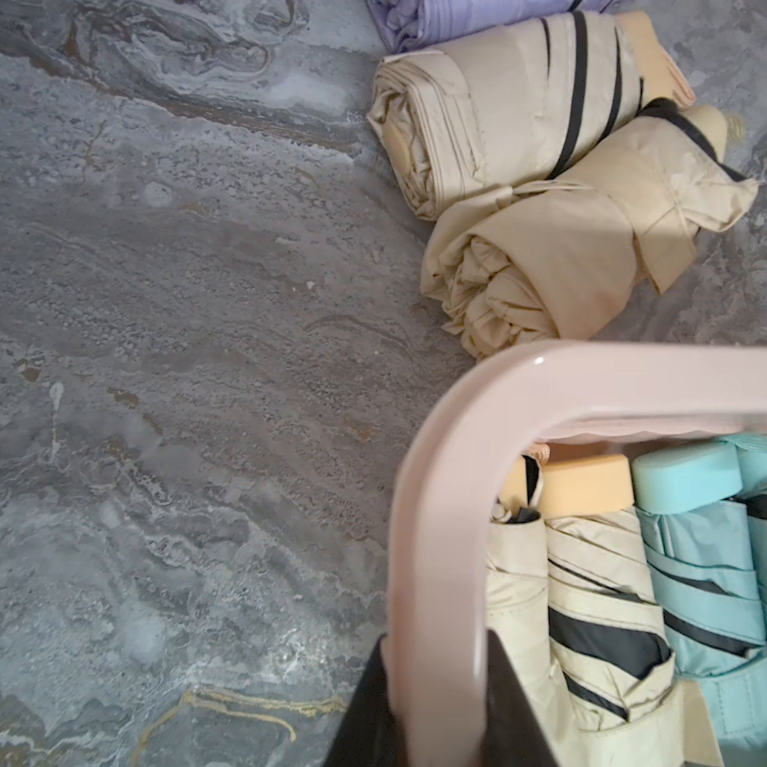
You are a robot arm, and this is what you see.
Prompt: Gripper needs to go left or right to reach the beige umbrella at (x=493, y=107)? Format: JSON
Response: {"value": "right"}

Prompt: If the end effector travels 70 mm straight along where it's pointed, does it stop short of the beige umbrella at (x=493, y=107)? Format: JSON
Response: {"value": true}

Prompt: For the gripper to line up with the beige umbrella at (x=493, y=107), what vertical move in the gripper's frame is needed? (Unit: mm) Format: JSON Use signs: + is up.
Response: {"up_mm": 107}

